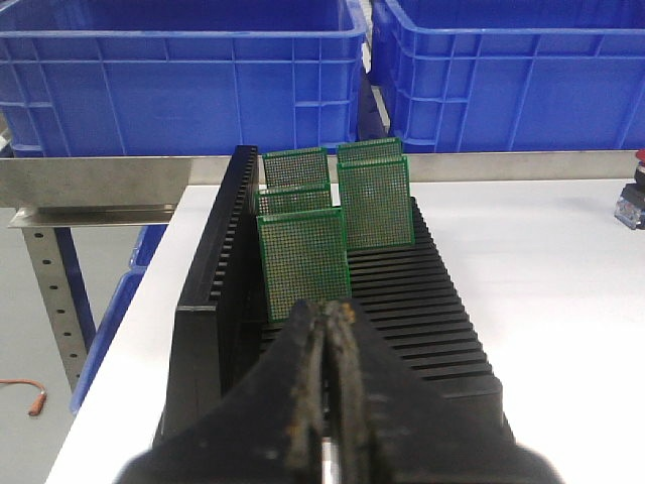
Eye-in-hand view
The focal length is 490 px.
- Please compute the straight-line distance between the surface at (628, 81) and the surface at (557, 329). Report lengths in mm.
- 357 mm
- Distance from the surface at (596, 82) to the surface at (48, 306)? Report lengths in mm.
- 868 mm
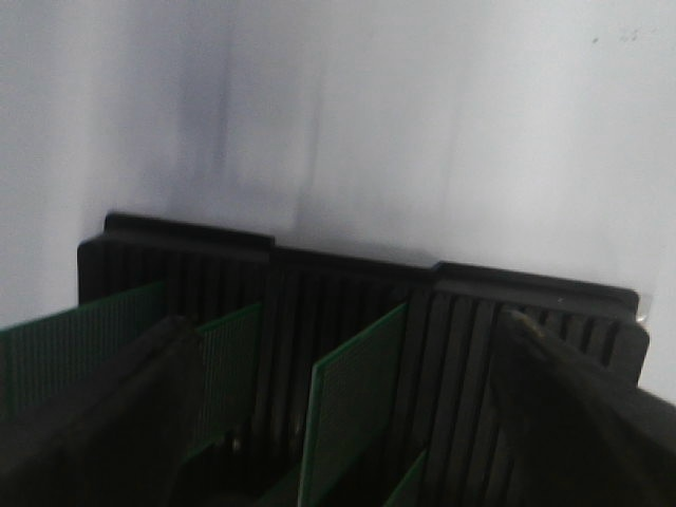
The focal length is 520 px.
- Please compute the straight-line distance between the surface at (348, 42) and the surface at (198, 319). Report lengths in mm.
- 154 mm
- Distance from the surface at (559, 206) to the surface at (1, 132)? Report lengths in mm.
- 300 mm
